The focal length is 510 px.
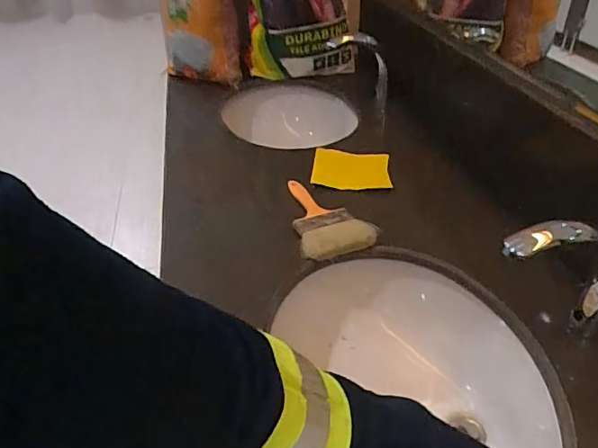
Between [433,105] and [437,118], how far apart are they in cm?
4.0

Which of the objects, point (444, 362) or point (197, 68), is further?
point (197, 68)

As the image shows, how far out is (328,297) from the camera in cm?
79.5

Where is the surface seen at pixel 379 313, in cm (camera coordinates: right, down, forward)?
(13.0, 14.4, 80.7)

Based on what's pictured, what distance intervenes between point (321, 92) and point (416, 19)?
319 mm

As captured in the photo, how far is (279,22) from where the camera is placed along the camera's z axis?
1.31 metres

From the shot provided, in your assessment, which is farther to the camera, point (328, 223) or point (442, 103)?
point (442, 103)

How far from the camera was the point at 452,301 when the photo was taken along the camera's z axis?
79.1 cm

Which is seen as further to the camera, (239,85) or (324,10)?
(239,85)

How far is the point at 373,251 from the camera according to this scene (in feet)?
2.62

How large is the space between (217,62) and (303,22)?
243 mm

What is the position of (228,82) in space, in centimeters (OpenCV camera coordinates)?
(-18.5, -37.3, 134.4)

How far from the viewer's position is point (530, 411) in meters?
0.73

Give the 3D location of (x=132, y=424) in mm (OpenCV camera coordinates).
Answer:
(-82, 100, 257)

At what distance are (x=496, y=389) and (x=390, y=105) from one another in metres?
0.97

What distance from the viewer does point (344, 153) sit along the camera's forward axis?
3.477 feet

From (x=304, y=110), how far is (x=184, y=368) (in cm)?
120.8

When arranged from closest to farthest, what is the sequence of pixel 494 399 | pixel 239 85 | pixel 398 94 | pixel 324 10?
1. pixel 494 399
2. pixel 324 10
3. pixel 239 85
4. pixel 398 94

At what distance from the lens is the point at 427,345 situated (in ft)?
2.64

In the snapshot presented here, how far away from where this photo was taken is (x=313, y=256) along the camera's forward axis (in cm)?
76.6

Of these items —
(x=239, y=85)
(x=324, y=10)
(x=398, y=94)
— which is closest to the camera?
(x=324, y=10)

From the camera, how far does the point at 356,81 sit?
1401 millimetres

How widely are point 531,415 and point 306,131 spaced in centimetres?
91.7
